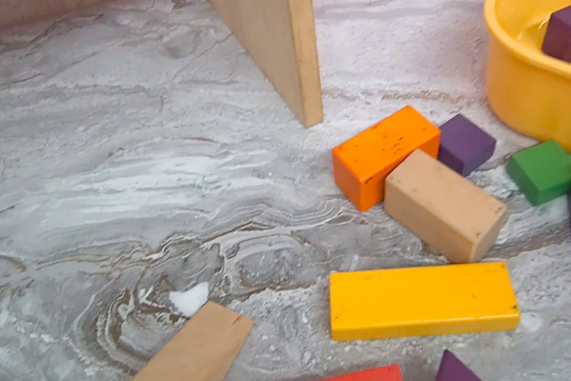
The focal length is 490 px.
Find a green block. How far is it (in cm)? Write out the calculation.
Position in the image: (539, 168)
Opposite edges: (534, 146), (555, 198)
Size in pixels = √((555 - 534)² + (198 - 146)²) = 56 px
Real size ≈ 3.2 cm
Depth = focal length × real size / size in pixels = 490 × 3.2 / 56 = 28.0 cm
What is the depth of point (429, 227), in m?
0.262
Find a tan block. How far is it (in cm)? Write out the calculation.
Position in the image: (442, 207)
Opposite edges: (388, 174), (493, 242)
Size in pixels = √((493 - 388)² + (242 - 174)²) = 125 px
Real size ≈ 6.3 cm
Depth = focal length × real size / size in pixels = 490 × 6.3 / 125 = 24.7 cm
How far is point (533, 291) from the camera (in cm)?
25.4
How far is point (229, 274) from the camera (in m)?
0.271
